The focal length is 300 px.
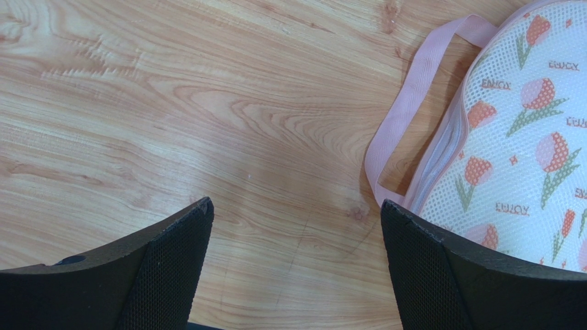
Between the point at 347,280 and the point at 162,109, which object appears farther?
the point at 347,280

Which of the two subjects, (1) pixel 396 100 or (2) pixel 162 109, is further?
(1) pixel 396 100

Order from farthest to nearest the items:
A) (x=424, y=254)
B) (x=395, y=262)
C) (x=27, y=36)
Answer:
(x=27, y=36)
(x=395, y=262)
(x=424, y=254)

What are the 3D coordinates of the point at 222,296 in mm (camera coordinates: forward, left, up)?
(230, 58, -99)

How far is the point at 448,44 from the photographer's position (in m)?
0.260

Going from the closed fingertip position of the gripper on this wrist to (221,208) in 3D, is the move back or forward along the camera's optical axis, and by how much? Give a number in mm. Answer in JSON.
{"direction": "forward", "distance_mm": 79}

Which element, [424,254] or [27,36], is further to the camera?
[27,36]

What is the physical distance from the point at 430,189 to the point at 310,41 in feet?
0.488

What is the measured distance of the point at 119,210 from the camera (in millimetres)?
215

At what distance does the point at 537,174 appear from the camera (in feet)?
0.712

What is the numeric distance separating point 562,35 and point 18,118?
0.414 meters

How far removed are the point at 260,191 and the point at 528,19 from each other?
0.833 feet

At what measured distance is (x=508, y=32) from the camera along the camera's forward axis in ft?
0.765

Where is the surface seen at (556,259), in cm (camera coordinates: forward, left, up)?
(22.2, -19.5, -6.9)

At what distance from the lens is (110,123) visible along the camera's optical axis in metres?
0.213

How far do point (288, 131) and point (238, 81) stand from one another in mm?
55

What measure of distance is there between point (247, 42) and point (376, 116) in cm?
11.9

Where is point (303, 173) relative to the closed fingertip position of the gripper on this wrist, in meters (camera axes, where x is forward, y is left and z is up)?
(0.090, -0.005, 0.014)

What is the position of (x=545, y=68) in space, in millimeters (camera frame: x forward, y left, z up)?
(237, -200, 80)

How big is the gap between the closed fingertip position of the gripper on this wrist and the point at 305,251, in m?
0.104

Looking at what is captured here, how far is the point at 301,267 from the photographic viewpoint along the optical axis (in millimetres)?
241

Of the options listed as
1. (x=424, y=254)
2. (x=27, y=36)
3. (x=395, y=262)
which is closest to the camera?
(x=424, y=254)

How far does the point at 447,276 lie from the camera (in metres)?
0.082

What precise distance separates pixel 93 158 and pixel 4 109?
0.064 m

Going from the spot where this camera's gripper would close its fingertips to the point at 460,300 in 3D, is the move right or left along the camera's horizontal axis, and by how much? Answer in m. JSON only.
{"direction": "right", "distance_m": 0.043}

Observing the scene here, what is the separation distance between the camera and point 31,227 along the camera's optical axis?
205 millimetres

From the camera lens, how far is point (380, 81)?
25.0 cm
